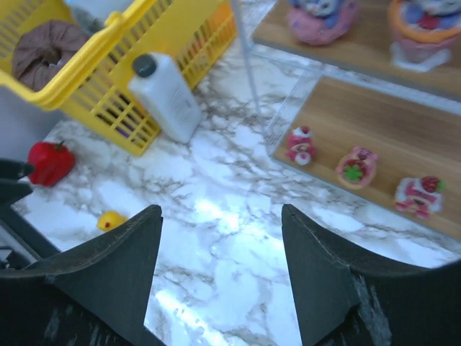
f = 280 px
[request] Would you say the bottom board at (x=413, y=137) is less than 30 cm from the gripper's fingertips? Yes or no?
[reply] No.
